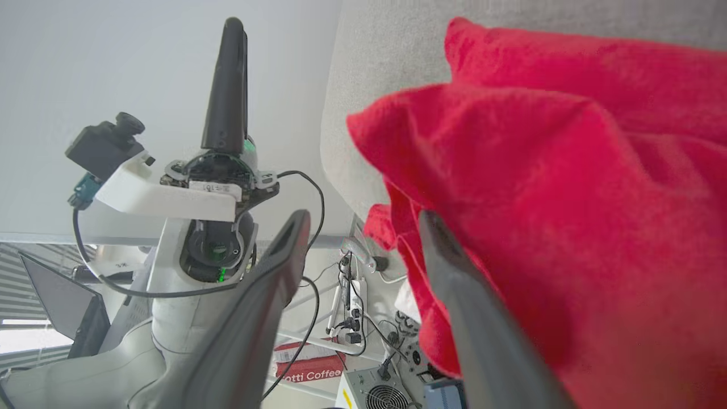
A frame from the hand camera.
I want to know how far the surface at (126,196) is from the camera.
About 0.176 m
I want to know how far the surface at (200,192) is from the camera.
About 0.177 m
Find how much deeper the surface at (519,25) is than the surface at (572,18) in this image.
About 0.023 m
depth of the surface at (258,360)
About 0.061 m
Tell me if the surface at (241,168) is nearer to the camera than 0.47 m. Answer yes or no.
Yes
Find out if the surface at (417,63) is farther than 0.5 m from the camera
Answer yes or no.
No
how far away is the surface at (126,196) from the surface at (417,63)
About 0.227 m
